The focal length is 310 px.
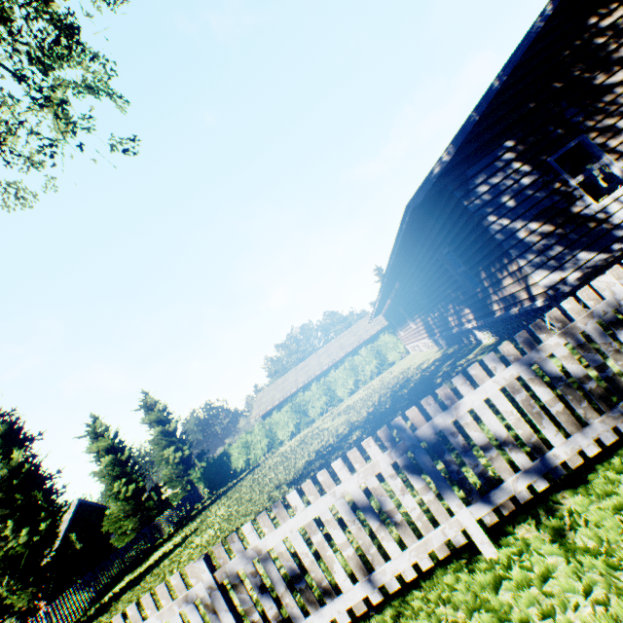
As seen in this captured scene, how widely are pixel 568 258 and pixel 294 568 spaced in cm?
784

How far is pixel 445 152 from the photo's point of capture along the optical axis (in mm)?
6988

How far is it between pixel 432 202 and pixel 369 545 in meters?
7.61

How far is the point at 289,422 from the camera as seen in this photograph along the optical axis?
28.0 meters

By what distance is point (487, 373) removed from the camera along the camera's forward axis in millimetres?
8164

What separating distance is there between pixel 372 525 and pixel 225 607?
5.41 feet

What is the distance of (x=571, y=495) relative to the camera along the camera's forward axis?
2920 millimetres

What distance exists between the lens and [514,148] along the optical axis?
7.41 m

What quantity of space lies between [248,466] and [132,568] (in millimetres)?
14011

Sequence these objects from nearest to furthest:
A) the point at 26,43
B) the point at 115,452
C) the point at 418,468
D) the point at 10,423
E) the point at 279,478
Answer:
1. the point at 418,468
2. the point at 26,43
3. the point at 279,478
4. the point at 10,423
5. the point at 115,452

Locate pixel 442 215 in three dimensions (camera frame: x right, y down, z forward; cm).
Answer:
(357, -261, 849)

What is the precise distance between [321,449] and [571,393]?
11744 mm

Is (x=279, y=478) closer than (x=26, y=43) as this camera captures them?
No

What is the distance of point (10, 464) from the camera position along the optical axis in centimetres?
1745

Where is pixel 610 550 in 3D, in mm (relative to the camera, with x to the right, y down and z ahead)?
(2153, 1719, 2240)

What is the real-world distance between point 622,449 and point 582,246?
5.58m

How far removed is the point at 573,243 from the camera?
6.88 meters

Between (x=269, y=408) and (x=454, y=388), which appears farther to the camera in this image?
(x=269, y=408)

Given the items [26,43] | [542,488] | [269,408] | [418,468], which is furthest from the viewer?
[269,408]

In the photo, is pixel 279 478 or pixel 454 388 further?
pixel 279 478

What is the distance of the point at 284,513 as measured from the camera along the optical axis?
126 inches

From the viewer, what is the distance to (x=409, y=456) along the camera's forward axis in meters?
6.26

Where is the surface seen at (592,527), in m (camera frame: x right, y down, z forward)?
(2.26, 1.73, 2.50)
